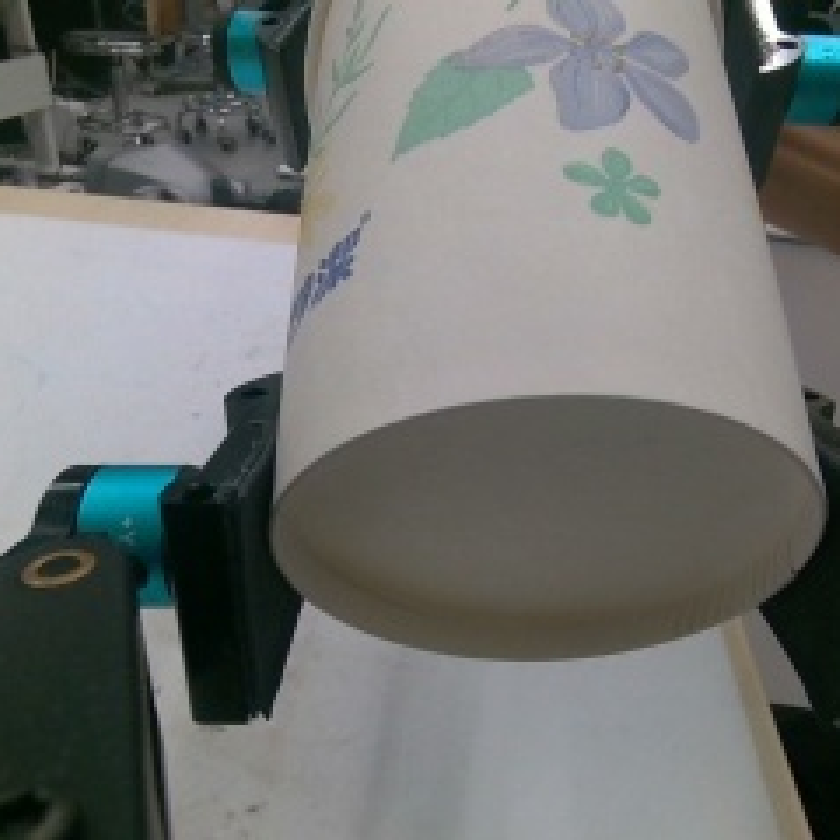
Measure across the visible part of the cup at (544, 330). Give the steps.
Actual size ≈ 5.1 cm
Endpoints: (288, 330), (785, 330)
Size in pixels = 785 - 288 = 497 px
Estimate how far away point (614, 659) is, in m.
0.26
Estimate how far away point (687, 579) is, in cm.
8.1
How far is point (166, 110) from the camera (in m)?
3.18
